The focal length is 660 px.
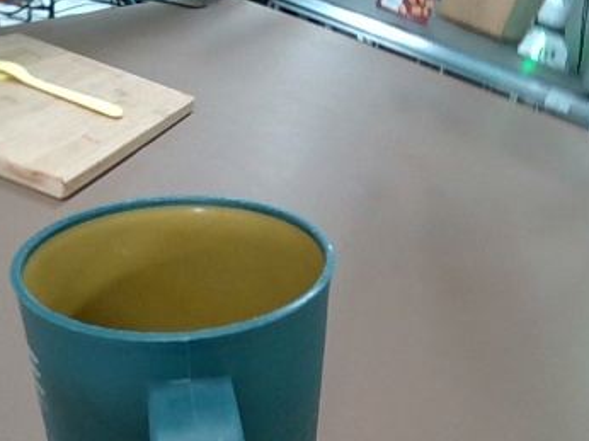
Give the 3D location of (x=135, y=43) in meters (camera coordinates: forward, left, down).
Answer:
(1.020, 0.243, -0.268)

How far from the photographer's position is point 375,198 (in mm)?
753

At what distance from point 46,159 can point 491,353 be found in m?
0.391

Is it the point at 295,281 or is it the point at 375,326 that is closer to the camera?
the point at 295,281

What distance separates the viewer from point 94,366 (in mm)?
138

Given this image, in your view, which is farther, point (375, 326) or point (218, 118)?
point (218, 118)

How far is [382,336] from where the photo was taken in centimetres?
49.3

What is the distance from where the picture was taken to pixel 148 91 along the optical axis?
30.39 inches

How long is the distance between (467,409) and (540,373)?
0.355 ft

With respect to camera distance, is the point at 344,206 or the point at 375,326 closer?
the point at 375,326

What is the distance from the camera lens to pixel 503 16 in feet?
9.425

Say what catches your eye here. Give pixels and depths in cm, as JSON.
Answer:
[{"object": "cup", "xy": [174, 365], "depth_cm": 13.6}, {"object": "board", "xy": [68, 145], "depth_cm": 57.3}]

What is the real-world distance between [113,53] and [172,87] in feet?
0.392

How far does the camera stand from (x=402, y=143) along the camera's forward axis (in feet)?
3.274

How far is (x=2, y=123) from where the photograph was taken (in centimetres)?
56.7

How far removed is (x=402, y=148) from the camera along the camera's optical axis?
97.0 cm

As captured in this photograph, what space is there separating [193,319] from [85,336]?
0.067 meters

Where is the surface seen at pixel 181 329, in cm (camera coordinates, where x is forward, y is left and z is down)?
(20.1, 3.5, 3.4)
